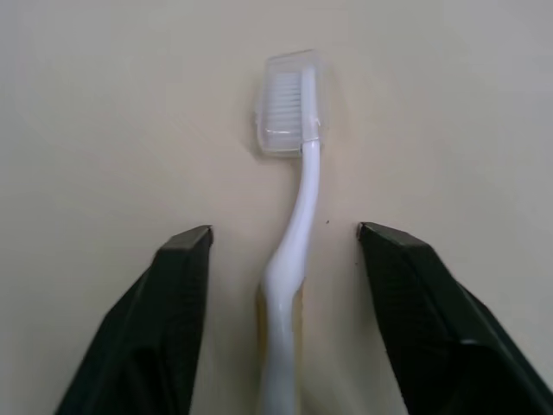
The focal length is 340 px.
viewer distance to the surface at (316, 380): 0.087m
depth at the surface at (347, 401): 0.085m
the surface at (316, 380) to the white toothbrush at (298, 217) straight line: 0.042m
